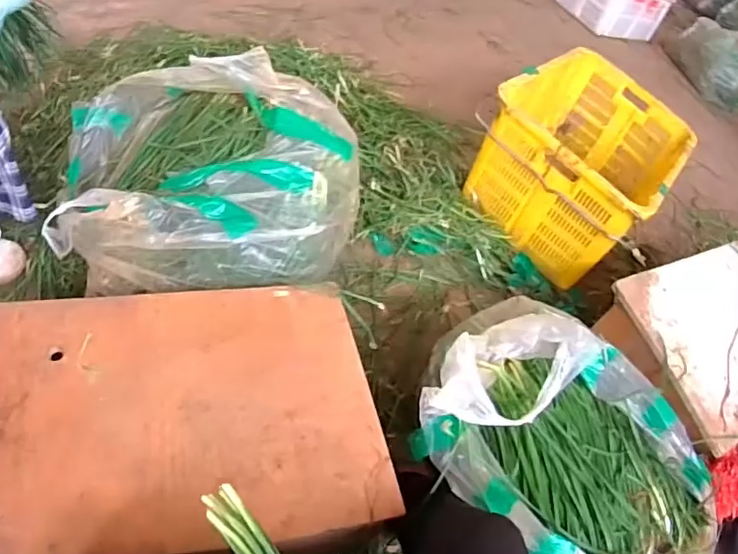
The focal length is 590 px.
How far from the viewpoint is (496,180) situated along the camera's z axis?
4.773 feet

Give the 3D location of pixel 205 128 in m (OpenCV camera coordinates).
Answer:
(-0.296, -0.274, 1.037)

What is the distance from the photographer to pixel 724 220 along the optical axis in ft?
7.085

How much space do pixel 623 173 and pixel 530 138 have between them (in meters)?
0.751

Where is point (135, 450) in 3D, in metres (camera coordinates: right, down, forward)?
(-0.279, 0.216, 0.664)

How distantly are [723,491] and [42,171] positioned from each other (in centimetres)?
160.2

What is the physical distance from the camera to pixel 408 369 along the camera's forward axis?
1.193 m

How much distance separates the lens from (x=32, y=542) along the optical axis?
537mm

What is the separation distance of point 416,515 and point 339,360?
243 millimetres

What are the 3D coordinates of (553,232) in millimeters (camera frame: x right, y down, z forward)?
(459, -104, 1417)

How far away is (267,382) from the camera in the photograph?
2.502 ft

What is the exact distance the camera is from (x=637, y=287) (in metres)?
1.090

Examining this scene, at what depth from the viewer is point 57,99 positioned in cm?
133.6

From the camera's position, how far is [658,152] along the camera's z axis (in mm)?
1779

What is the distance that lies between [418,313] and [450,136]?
2.296ft

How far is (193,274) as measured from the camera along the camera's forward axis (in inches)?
35.70
